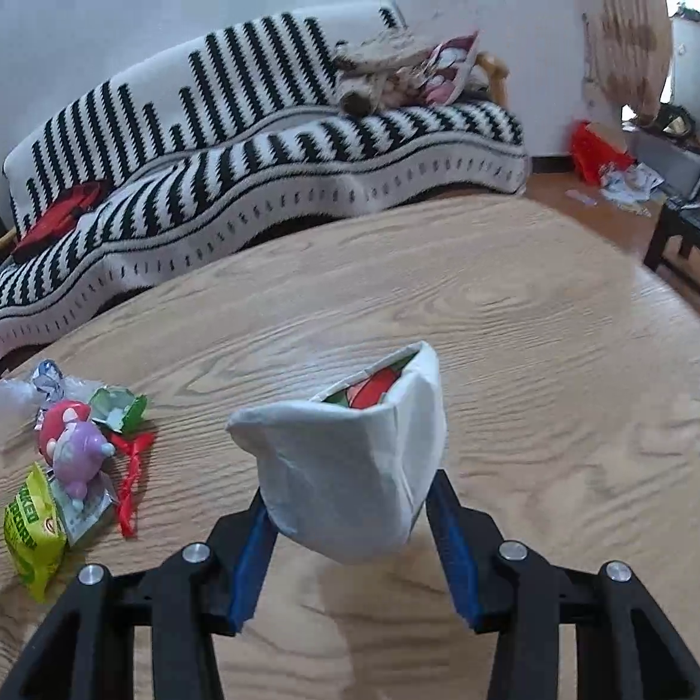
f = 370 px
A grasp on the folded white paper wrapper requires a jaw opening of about 5.5 centimeters.
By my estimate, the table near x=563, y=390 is 21.9 centimeters from the camera.
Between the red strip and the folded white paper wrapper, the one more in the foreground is the folded white paper wrapper.
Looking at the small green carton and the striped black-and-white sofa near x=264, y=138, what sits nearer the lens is the small green carton.
